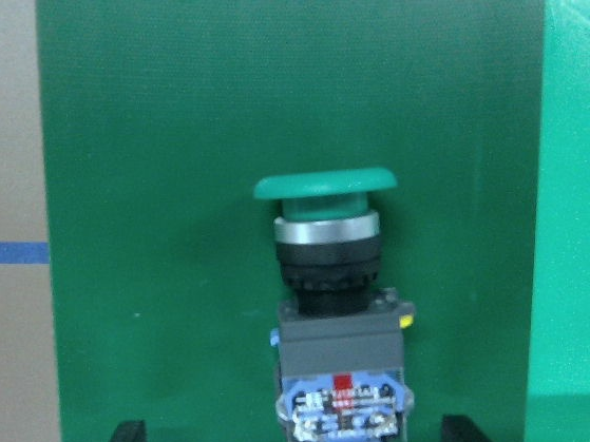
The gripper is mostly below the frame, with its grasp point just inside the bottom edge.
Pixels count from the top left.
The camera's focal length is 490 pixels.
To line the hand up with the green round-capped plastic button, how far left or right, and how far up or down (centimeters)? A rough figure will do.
right by 1 and up by 8
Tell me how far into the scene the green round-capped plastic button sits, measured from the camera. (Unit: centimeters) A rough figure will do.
13
